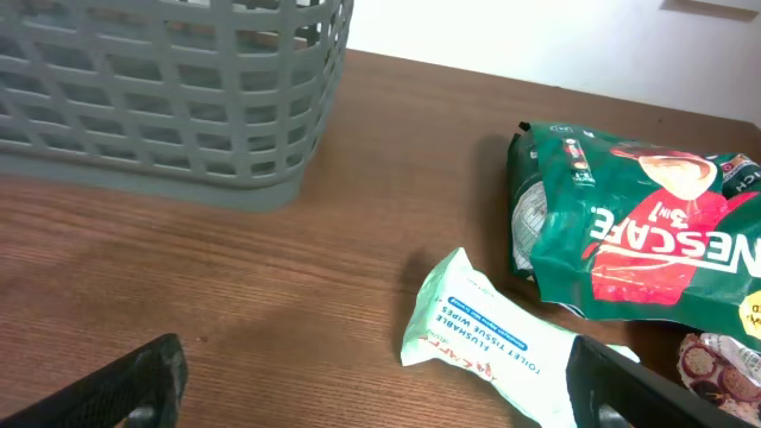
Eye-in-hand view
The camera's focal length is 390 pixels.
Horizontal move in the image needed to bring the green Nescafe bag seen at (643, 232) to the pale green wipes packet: left.
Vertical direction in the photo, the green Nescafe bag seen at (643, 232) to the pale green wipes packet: down.
